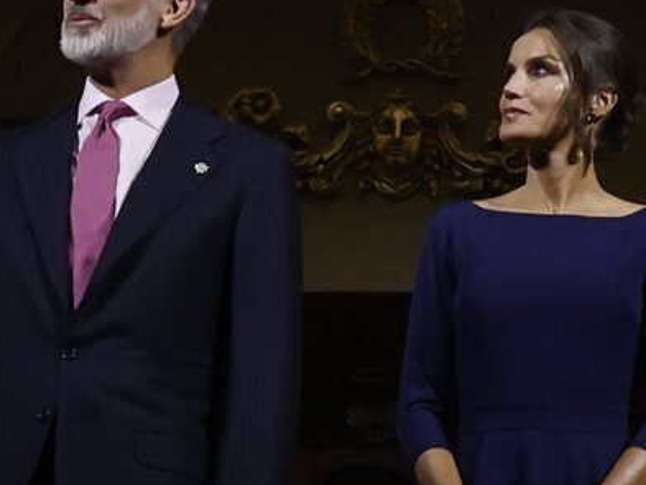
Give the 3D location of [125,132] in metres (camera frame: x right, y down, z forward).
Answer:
(-0.27, -0.15, 8.32)

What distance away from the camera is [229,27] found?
1247 centimetres

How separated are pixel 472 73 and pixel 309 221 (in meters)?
0.45

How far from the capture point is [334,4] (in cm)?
1248

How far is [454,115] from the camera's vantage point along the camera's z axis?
12328 millimetres

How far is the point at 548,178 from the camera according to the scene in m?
8.71

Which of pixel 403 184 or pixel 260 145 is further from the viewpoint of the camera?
pixel 403 184

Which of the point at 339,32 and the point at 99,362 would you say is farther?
the point at 339,32

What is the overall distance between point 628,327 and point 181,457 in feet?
2.75

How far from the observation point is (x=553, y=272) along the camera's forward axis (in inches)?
331

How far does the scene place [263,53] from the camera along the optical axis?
1244 centimetres

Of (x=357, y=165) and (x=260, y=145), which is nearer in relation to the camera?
(x=260, y=145)

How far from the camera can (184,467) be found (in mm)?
7809

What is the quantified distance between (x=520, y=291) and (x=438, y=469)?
0.99 feet

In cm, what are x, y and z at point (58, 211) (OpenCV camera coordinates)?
(-35, -4, 811)

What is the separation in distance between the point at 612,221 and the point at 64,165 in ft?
2.71

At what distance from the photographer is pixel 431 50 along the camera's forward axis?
12374mm

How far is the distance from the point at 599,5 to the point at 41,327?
4.67m

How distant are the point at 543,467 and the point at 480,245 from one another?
0.38 meters

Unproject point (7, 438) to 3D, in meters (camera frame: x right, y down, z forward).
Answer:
(-0.40, 0.25, 7.81)

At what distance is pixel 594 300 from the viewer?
27.5ft
